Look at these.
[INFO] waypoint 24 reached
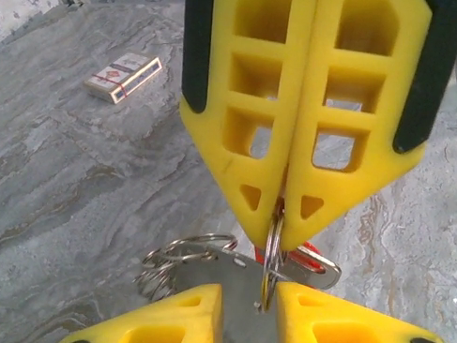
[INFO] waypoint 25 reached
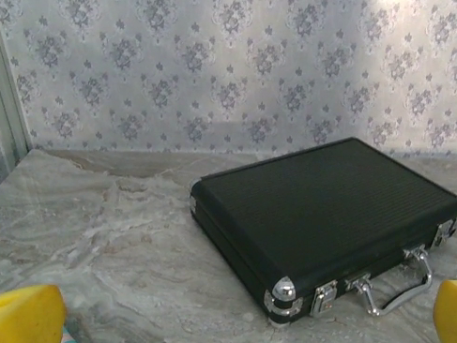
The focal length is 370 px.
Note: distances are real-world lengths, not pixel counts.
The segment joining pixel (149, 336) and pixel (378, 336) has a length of 23 cm.
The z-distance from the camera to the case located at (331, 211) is 43 cm.
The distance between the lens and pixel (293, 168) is 50 cm.
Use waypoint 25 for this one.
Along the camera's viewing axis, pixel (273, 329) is 37 cm out.
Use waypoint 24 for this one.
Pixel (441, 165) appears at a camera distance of 32 cm.
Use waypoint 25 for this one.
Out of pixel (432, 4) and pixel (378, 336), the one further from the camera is pixel (432, 4).
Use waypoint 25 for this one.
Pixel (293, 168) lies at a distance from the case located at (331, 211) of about 10 cm.
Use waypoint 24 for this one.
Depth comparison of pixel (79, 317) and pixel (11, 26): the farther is pixel (11, 26).
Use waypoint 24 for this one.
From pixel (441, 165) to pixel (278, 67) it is 31 cm.
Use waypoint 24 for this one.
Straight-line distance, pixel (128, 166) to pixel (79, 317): 16 cm.
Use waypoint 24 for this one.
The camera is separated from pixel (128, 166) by 39 cm.
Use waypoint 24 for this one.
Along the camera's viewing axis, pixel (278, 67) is 8 cm out.
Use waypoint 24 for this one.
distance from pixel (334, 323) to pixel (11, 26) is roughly 81 cm
